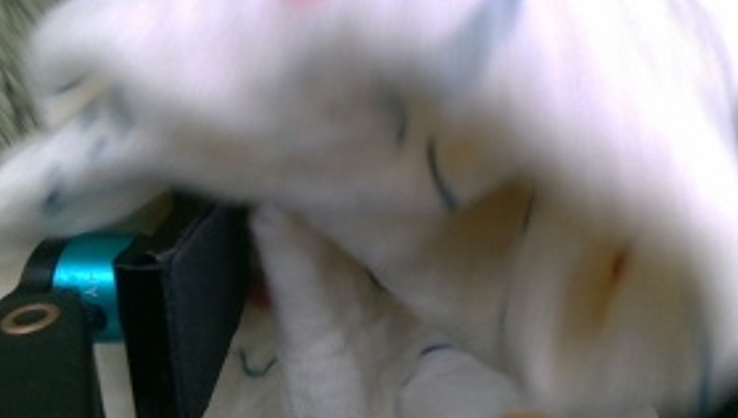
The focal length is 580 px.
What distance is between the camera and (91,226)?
0.09 meters

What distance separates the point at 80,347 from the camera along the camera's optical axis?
0.06m

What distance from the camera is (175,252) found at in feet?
0.24

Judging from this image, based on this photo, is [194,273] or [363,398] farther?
[363,398]

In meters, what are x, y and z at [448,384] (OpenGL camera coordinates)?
(0.015, -0.033, -0.110)

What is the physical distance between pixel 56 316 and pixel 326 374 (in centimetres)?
4.6

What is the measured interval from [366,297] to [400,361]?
0.02 metres

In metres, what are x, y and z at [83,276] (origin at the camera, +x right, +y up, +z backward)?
(-0.040, -0.009, -0.079)

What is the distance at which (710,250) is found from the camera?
74 mm

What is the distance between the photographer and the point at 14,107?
0.12 m

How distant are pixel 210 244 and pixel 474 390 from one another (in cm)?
5.8

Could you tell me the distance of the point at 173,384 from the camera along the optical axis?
7.4 centimetres

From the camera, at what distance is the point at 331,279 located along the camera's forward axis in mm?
96

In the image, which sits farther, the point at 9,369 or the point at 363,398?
the point at 363,398

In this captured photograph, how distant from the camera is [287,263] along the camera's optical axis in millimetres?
94

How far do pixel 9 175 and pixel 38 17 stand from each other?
1.70 inches
